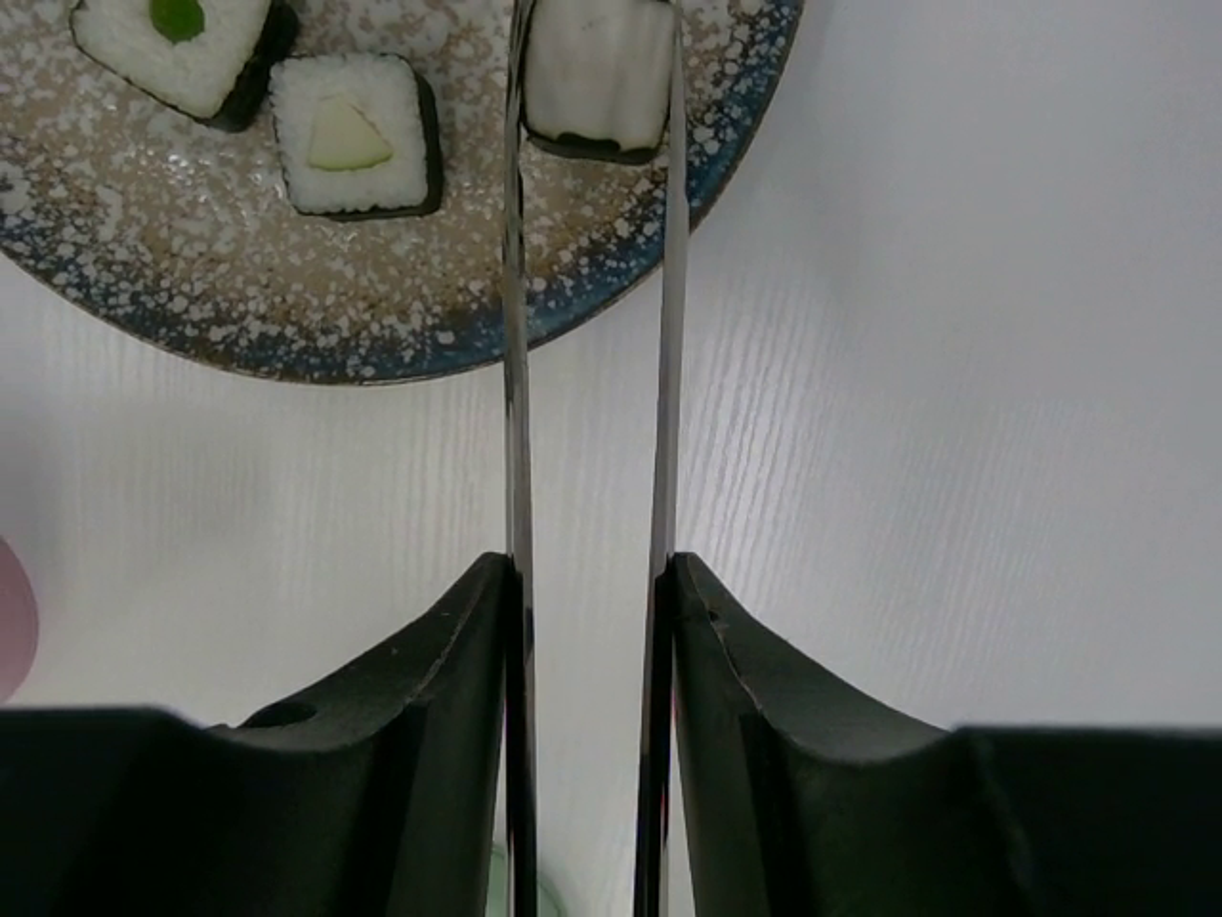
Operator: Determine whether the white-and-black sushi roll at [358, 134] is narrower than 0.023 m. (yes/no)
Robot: No
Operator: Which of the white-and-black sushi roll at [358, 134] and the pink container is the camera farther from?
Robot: pink container
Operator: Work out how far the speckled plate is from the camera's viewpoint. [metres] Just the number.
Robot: 0.227
